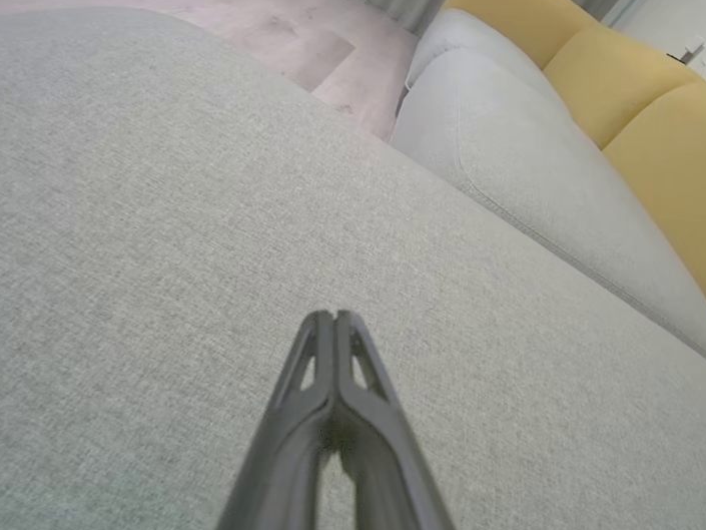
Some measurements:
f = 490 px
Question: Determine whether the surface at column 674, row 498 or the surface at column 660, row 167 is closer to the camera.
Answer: The surface at column 674, row 498.

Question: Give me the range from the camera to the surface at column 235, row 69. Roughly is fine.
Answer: 15 inches.

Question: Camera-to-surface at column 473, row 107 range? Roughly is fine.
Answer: 35 inches.

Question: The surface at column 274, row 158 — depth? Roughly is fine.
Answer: 11 inches.

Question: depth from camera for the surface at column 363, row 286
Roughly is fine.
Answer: 10 inches.

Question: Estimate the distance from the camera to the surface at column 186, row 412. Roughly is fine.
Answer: 6 inches.

